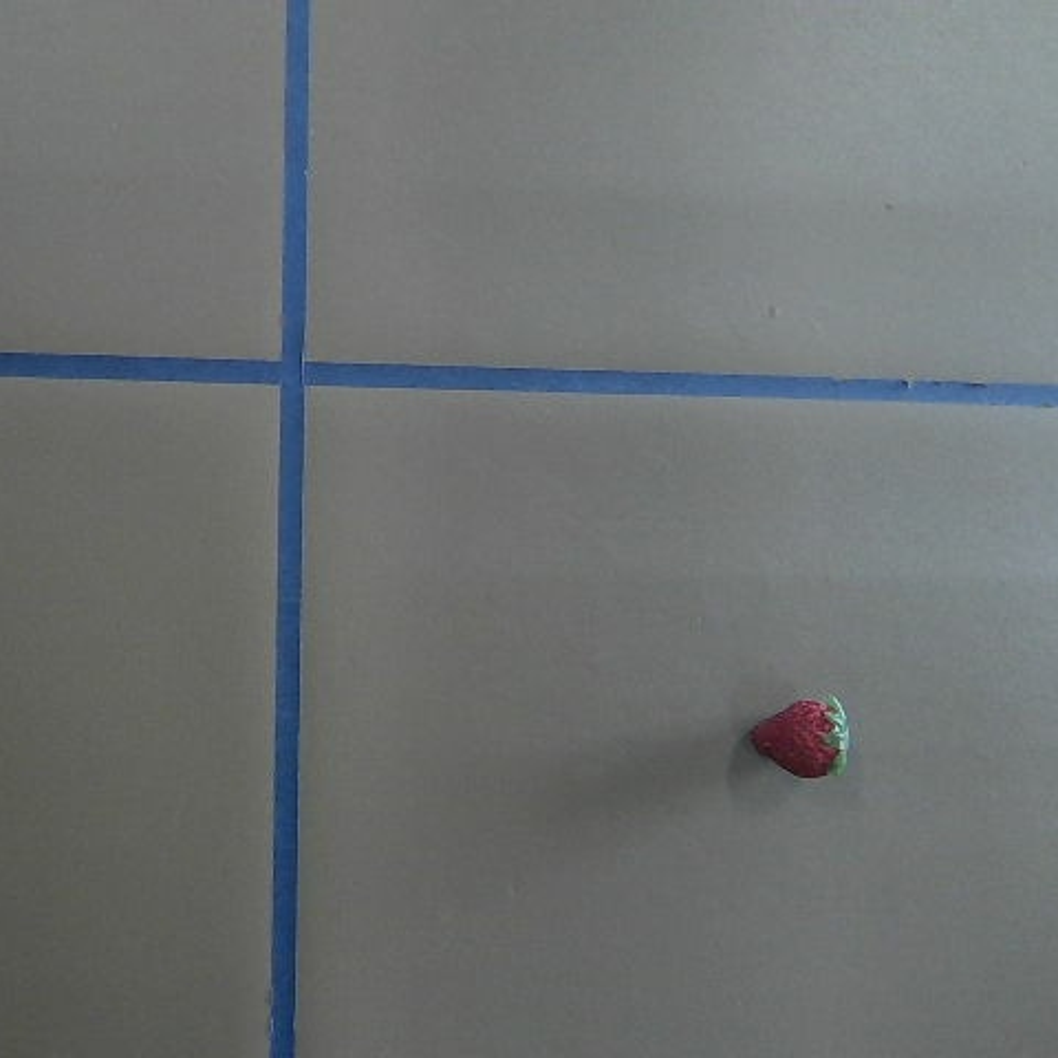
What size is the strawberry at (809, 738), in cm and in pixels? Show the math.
Actual size ≈ 3.5 cm
Opposite edges: (760, 751), (847, 729)
Size in the image = √((847 − 760)² + (751 − 729)²) = 90 px
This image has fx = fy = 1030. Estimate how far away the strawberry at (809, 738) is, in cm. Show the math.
Depth = focal length × actual size ÷ size in the image = 1030 × 3.5 ÷ 90 = 40.1 cm
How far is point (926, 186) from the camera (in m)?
0.452
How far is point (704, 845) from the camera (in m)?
0.431
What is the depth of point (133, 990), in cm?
40.8
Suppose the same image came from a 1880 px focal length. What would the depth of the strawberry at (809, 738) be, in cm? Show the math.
Depth = focal length × actual size ÷ size in the image = 1880 × 3.5 ÷ 90 = 73.1 cm
